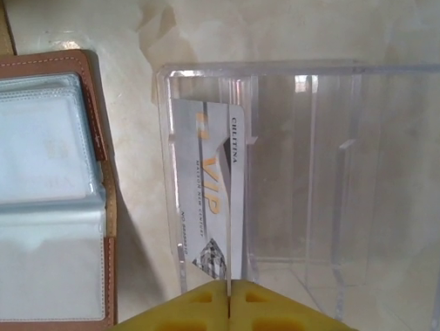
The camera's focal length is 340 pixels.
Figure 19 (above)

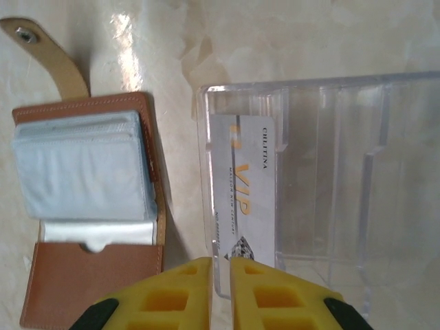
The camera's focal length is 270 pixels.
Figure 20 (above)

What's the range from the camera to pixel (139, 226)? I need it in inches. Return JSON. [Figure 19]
{"value_in": 7.8}

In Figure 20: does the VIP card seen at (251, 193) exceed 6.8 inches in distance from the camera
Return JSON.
{"value": false}

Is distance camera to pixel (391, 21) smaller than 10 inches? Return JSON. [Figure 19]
{"value": true}

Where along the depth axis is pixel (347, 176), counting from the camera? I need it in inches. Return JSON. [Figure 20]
{"value_in": 6.0}

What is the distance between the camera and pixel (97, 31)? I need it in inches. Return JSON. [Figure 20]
{"value_in": 6.4}

